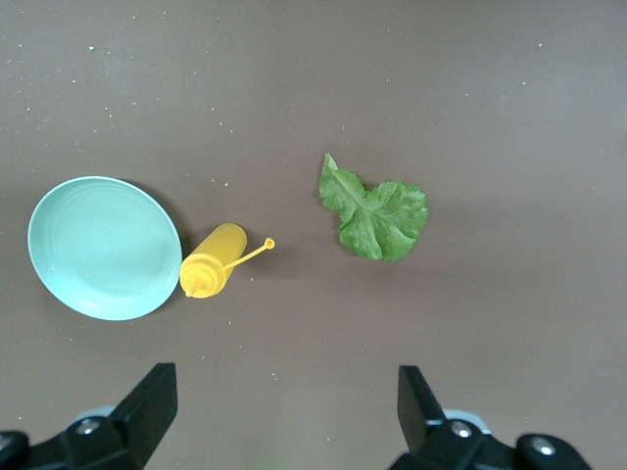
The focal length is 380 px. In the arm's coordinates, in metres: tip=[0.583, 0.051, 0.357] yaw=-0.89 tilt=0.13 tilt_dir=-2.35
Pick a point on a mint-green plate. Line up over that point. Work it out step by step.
Mint-green plate: at (103, 242)
Spot straight below the gripper: (301, 216)
Offset right in the image ~ -0.270 m
Offset up in the image ~ -0.031 m
Image right, in the arm's axes = (cos(yaw), sin(yaw)) = (cos(-0.89), sin(-0.89)) = (0.629, -0.777)
Image up, in the arm's axes = (-sin(yaw), cos(yaw)) = (0.777, 0.629)
Move = offset right * image right + offset up * image up = -0.270 * (0.629, -0.777) + (-0.031) * (0.777, 0.629) = (-0.194, 0.190) m
New position = tip + move = (0.583, 0.051) + (-0.194, 0.190) = (0.389, 0.241) m
Length of the move = sqrt((-0.194)**2 + 0.190**2) = 0.272 m
Lined up already (within 0.02 m)? 0.272 >= 0.02, so no
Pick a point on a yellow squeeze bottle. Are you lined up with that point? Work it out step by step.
Yellow squeeze bottle: at (208, 268)
Spot straight below the gripper: (301, 216)
Offset right in the image ~ -0.091 m
Offset up in the image ~ -0.023 m
Image right, in the arm's axes = (cos(yaw), sin(yaw)) = (cos(-0.89), sin(-0.89)) = (0.629, -0.777)
Image up, in the arm's axes = (-sin(yaw), cos(yaw)) = (0.777, 0.629)
Move = offset right * image right + offset up * image up = -0.091 * (0.629, -0.777) + (-0.023) * (0.777, 0.629) = (-0.075, 0.056) m
New position = tip + move = (0.583, 0.051) + (-0.075, 0.056) = (0.508, 0.107) m
Length of the move = sqrt((-0.075)**2 + 0.056**2) = 0.094 m
Lined up (within 0.02 m)? 0.094 >= 0.02, so no
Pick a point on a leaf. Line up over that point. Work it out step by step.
Leaf: at (384, 219)
Spot straight below the gripper: (301, 216)
Offset right in the image ~ 0.111 m
Offset up in the image ~ -0.005 m
Image right, in the arm's axes = (cos(yaw), sin(yaw)) = (cos(-0.89), sin(-0.89)) = (0.629, -0.777)
Image up, in the arm's axes = (-sin(yaw), cos(yaw)) = (0.777, 0.629)
Move = offset right * image right + offset up * image up = 0.111 * (0.629, -0.777) + (-0.005) * (0.777, 0.629) = (0.066, -0.089) m
New position = tip + move = (0.583, 0.051) + (0.066, -0.089) = (0.649, -0.038) m
Length of the move = sqrt(0.066**2 + (-0.089)**2) = 0.111 m
Lined up already (within 0.02 m)? 0.111 >= 0.02, so no
